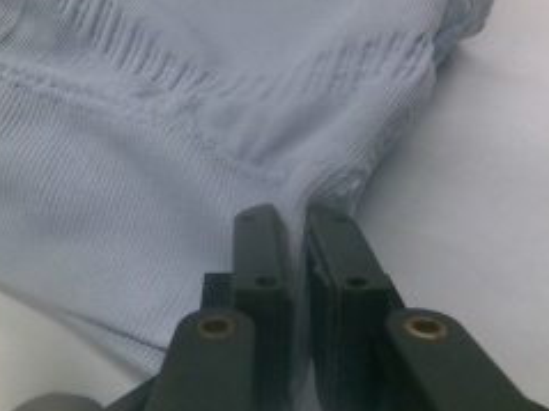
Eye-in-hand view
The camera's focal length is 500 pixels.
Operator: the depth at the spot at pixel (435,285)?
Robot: Approximately 12.9 cm
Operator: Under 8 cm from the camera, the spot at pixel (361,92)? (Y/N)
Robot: N
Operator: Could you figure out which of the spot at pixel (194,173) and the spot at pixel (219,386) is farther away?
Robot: The spot at pixel (194,173)
